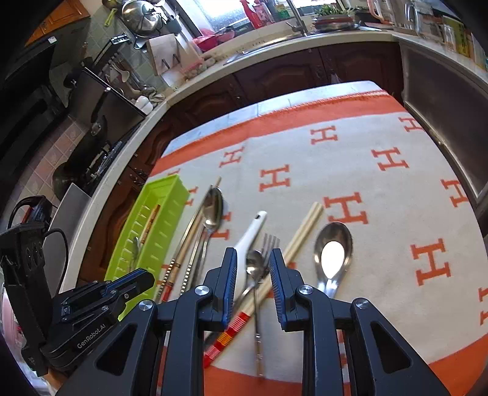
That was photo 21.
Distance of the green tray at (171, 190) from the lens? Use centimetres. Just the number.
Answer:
29.5
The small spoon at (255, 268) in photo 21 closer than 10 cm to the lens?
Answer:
no
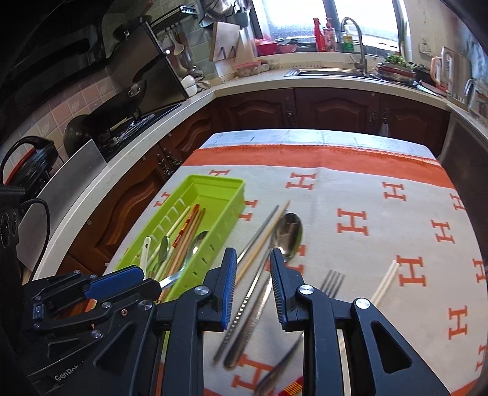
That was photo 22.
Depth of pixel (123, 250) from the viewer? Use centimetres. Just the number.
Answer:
29.2
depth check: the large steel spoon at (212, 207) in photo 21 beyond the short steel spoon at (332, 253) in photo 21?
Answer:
yes
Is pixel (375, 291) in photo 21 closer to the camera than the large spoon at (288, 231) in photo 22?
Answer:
yes
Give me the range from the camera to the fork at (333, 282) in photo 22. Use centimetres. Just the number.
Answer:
19.1
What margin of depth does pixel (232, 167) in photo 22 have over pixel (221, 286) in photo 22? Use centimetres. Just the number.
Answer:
30.9
